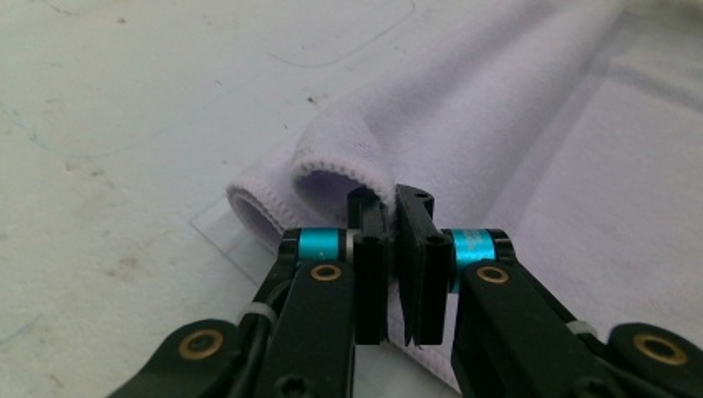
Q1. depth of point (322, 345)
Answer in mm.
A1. 53 mm from the camera.

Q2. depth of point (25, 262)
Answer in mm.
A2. 137 mm from the camera.

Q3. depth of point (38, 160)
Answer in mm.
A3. 167 mm from the camera.

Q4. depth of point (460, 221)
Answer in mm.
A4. 143 mm from the camera.

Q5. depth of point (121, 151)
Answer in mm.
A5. 174 mm from the camera.

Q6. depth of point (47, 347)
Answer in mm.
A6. 120 mm from the camera.

